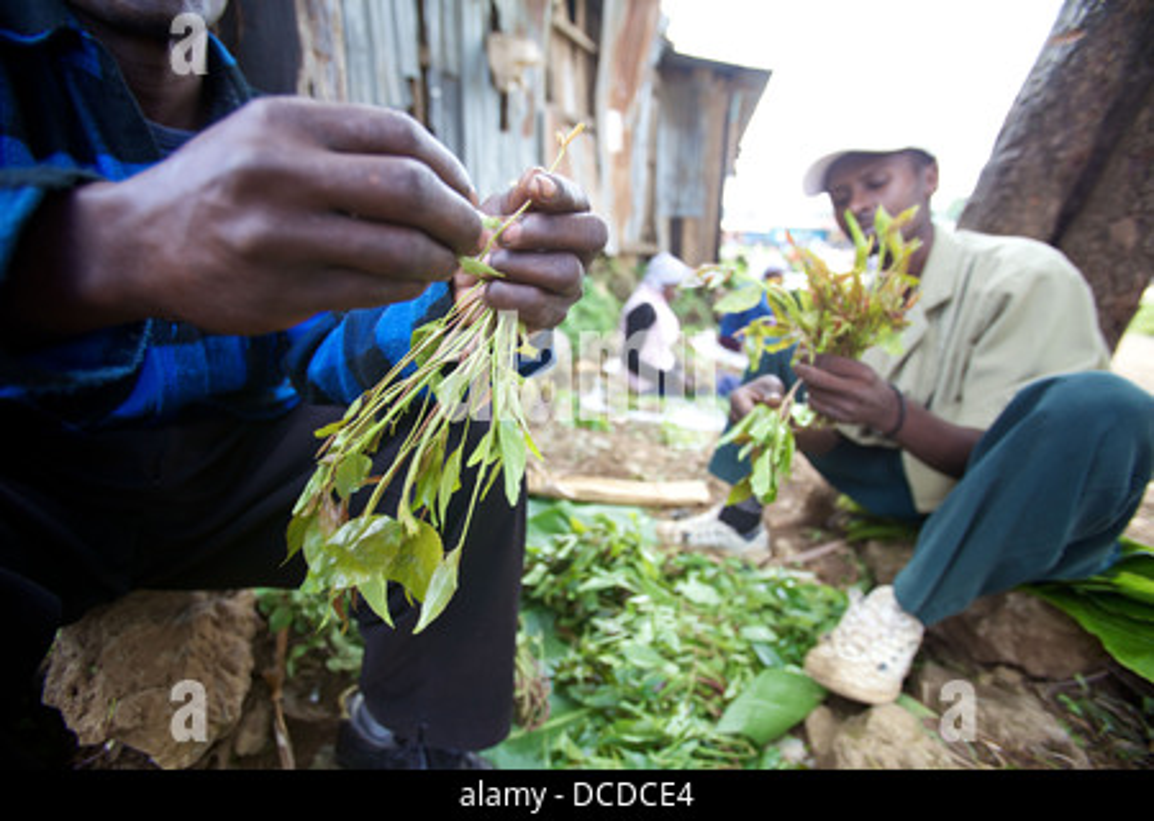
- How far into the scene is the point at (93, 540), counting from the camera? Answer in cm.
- That's 52.9cm.
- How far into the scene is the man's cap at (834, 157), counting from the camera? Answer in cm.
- That's 102.5cm.
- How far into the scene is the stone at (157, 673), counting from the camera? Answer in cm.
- That's 60.8cm.
